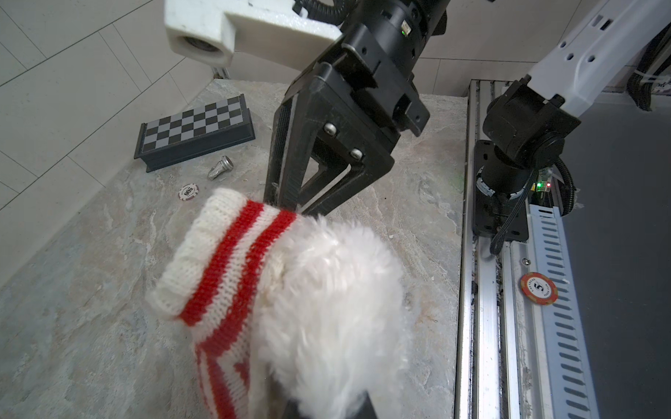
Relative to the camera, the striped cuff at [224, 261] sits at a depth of 0.094 metres.
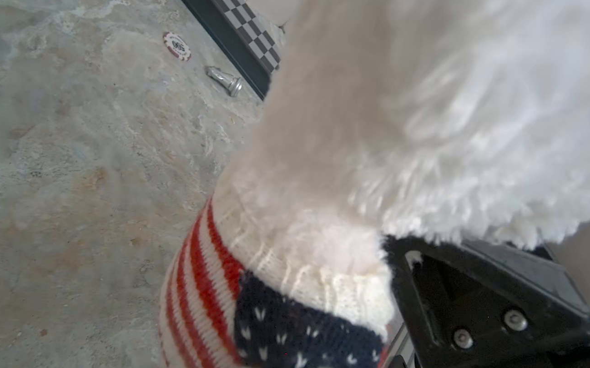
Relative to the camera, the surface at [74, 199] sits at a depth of 0.238 metres.
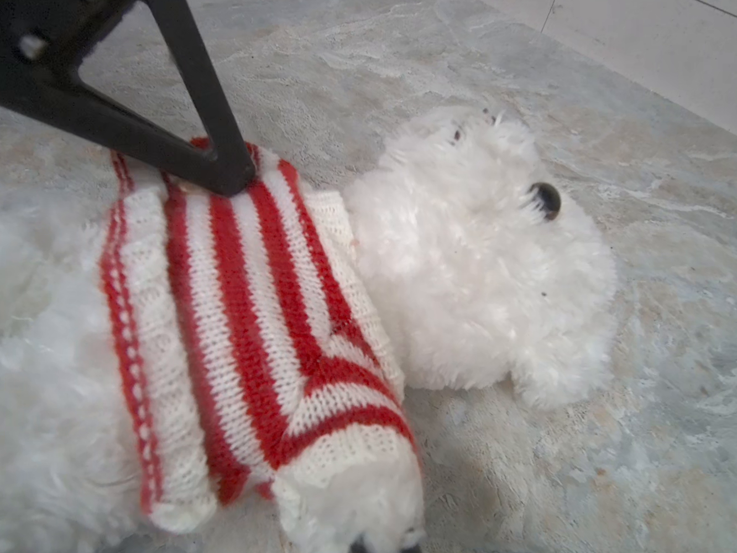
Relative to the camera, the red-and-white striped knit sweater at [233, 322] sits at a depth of 0.104 metres.
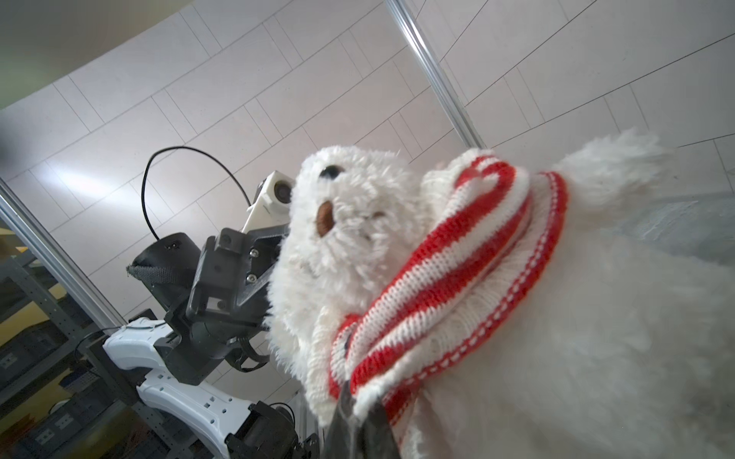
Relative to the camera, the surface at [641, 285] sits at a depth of 0.086 metres.
